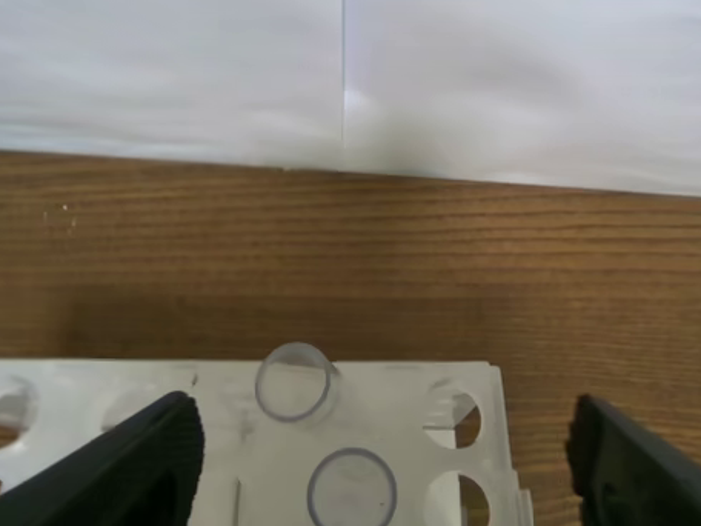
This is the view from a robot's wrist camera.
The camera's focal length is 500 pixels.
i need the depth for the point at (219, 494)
approx. 0.132 m
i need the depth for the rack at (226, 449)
approx. 0.136 m
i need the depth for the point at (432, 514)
approx. 0.129 m
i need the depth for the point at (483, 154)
approx. 0.273 m
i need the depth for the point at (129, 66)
approx. 0.243 m
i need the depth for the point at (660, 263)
approx. 0.265 m
